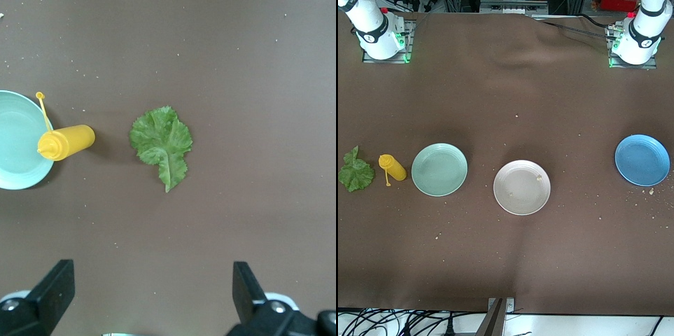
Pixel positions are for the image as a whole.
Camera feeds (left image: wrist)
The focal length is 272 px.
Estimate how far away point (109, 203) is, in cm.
58.4
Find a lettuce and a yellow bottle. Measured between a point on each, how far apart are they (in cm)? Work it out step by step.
Lettuce: pixel (162, 143), depth ≈ 54.3 cm
Yellow bottle: pixel (65, 142), depth ≈ 41.7 cm
Offset in the image plane ≈ 14.4 cm
Depth offset = 54.3 - 41.7 = 12.6 cm
Distance = √(offset in the image plane² + depth offset²) = √(14.4² + 12.6²) = 19.1 cm
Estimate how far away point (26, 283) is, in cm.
63.3
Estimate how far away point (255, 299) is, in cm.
11.3
